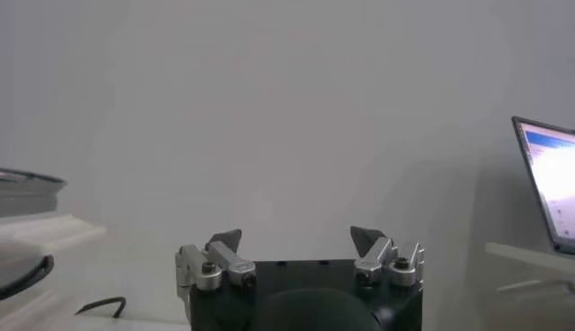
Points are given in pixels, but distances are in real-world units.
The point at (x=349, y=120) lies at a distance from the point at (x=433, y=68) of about 22.1 cm.
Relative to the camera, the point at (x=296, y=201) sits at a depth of 55.0 cm.
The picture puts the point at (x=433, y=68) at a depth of 61.9 cm.
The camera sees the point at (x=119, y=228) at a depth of 49.2 cm.
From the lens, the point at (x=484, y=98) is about 63.7 cm away.
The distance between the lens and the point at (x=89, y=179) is 49.4 cm.
